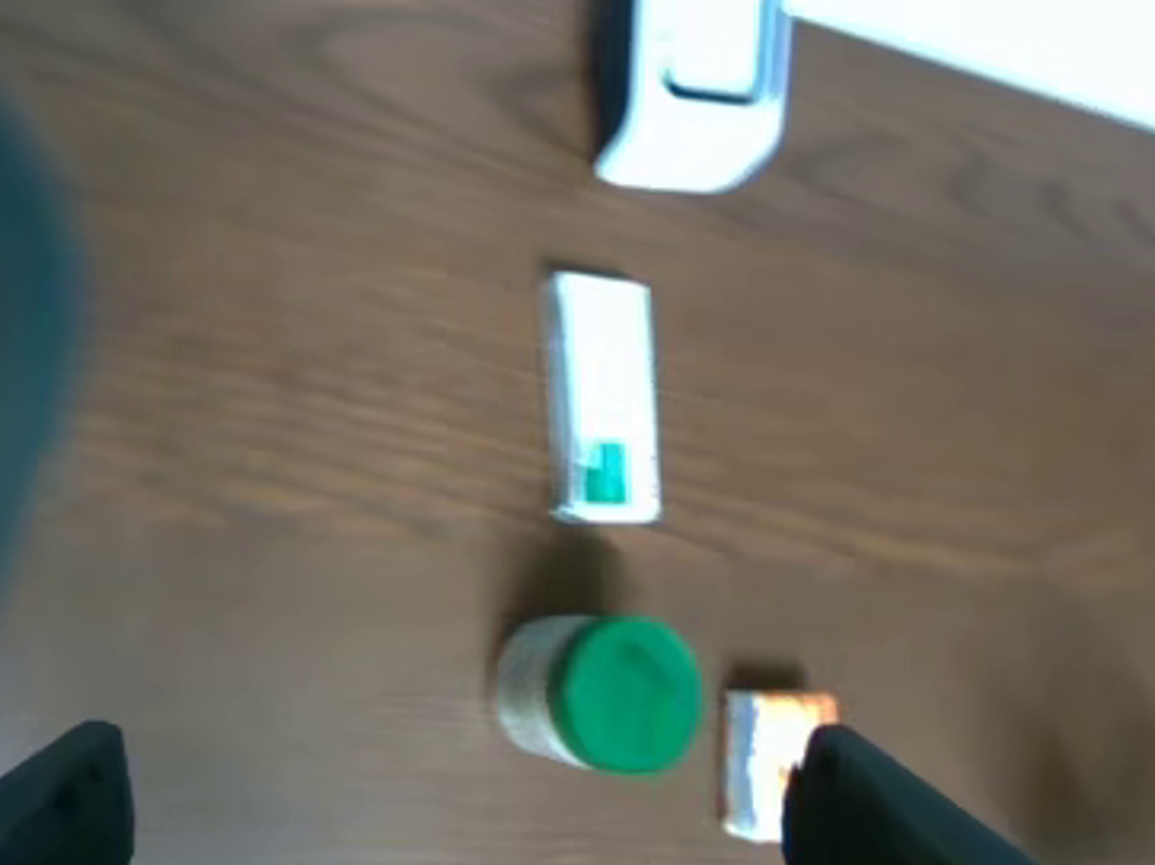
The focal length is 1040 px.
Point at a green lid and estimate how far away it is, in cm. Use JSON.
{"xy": [626, 681], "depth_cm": 43.7}
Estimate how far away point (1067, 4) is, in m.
0.625
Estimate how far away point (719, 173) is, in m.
0.562
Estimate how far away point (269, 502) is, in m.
0.479
